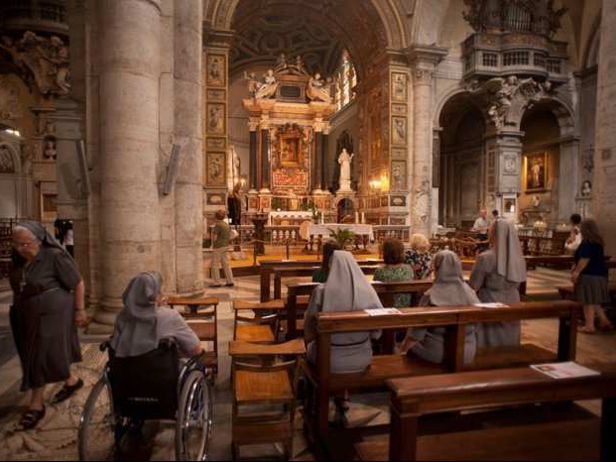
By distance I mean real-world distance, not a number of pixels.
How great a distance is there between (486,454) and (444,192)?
21726mm

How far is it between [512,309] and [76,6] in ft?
23.3

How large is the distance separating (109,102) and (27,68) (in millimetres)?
12379

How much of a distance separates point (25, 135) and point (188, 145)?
41.2 ft

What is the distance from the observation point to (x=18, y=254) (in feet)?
10.4

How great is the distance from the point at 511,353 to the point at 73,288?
386cm

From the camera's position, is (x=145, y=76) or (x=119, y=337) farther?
(x=145, y=76)

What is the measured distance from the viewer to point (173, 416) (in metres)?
2.51

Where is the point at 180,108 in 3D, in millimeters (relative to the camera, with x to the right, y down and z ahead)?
(-2161, -2067, 6577)

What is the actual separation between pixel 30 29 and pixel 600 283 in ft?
57.5

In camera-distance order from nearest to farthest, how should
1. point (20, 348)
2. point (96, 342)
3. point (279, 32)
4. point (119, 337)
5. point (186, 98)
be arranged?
point (119, 337) → point (20, 348) → point (96, 342) → point (186, 98) → point (279, 32)

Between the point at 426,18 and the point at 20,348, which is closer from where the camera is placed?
the point at 20,348

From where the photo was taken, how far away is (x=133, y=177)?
5.35 m

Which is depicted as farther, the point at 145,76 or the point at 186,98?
the point at 186,98

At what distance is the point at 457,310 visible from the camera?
10.2 ft

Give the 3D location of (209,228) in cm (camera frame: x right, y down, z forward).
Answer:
(-351, -9, 1395)

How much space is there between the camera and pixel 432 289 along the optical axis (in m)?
3.55

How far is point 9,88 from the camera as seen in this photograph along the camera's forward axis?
1476 cm

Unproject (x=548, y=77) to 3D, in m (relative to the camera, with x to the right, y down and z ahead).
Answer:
(9.94, -6.36, 16.71)

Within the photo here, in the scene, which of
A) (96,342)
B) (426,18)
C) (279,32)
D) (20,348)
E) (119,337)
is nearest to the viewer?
(119,337)

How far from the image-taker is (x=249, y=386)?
9.56 ft

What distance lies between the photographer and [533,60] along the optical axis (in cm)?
1601

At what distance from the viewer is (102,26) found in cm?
535
